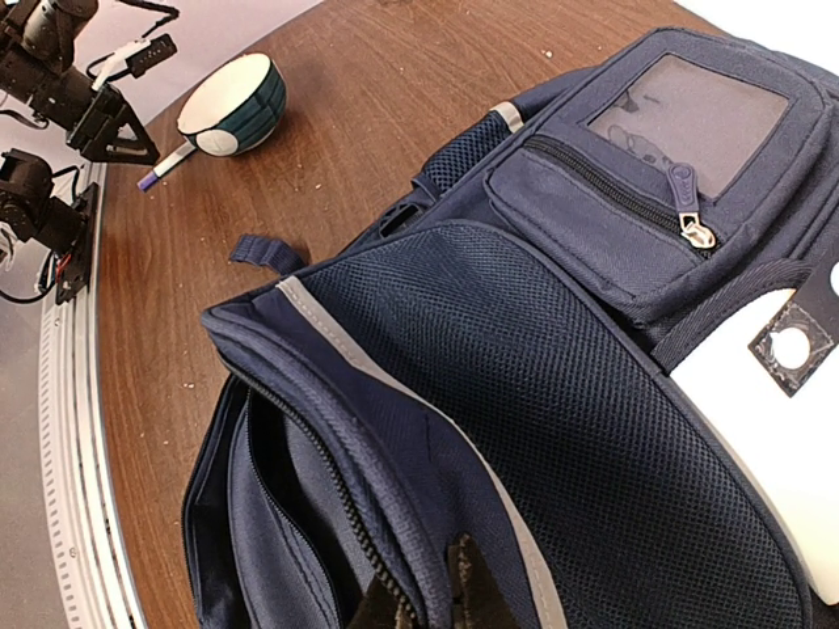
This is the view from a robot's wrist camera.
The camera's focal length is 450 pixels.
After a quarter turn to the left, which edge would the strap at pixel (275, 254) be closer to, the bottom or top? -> bottom
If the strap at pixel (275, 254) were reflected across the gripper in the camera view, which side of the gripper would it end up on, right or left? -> right
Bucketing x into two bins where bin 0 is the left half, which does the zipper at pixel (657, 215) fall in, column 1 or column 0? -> column 1
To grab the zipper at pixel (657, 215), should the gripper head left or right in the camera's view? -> right
